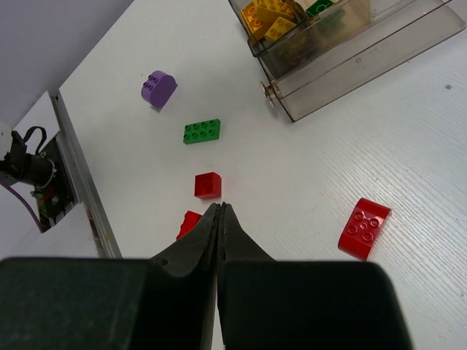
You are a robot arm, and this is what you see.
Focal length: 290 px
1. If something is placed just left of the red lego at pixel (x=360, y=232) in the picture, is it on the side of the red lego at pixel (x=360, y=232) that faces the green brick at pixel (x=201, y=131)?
Yes
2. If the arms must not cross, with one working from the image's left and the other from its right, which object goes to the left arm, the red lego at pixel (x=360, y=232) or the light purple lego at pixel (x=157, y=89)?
The light purple lego
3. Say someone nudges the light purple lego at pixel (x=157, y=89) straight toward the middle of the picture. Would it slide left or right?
Right
